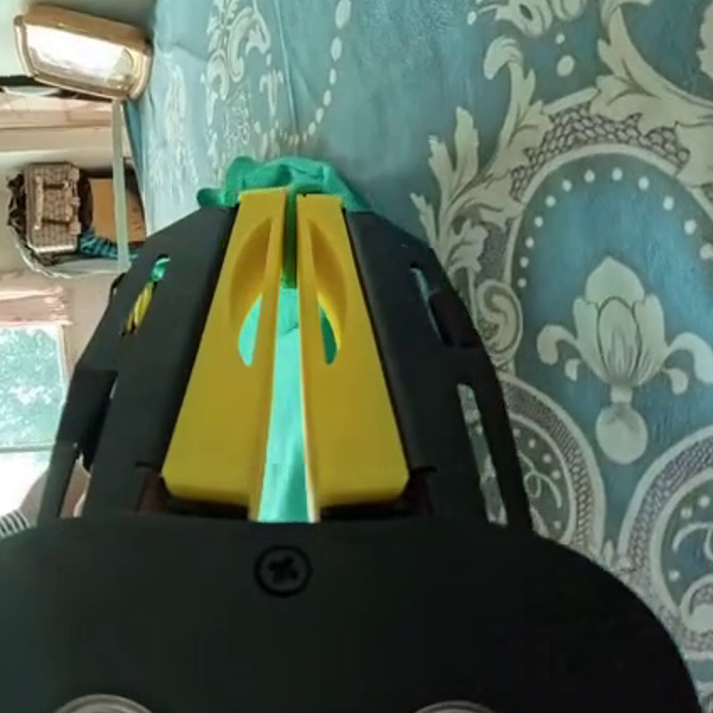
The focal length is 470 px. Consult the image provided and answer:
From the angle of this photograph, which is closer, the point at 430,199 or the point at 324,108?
the point at 430,199

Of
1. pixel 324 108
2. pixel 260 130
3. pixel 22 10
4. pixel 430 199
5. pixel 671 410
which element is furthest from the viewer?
pixel 22 10

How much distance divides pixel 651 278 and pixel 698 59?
0.214ft

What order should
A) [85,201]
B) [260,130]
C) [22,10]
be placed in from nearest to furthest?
[260,130]
[22,10]
[85,201]

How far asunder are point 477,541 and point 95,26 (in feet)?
4.303

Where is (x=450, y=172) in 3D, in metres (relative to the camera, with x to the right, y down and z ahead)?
(0.044, -0.079, 0.197)

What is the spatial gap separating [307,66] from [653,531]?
34.3cm

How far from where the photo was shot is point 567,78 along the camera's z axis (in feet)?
0.438

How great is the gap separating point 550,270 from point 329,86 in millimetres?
205

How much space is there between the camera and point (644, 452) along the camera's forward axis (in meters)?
0.147

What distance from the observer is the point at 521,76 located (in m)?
0.149

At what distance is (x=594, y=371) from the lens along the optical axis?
0.524 feet

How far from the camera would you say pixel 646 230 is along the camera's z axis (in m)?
0.128

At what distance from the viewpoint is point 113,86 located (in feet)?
3.863

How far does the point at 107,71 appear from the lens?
105.8 cm

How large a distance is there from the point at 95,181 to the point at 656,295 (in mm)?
3224

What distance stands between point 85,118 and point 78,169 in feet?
1.732

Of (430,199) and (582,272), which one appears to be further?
(430,199)

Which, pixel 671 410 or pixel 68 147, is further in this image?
pixel 68 147

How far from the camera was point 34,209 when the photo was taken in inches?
91.97

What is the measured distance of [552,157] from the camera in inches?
5.89

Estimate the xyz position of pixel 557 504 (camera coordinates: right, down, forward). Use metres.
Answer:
(0.081, 0.063, 0.186)

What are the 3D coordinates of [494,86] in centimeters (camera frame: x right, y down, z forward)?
(5.8, -10.1, 16.1)
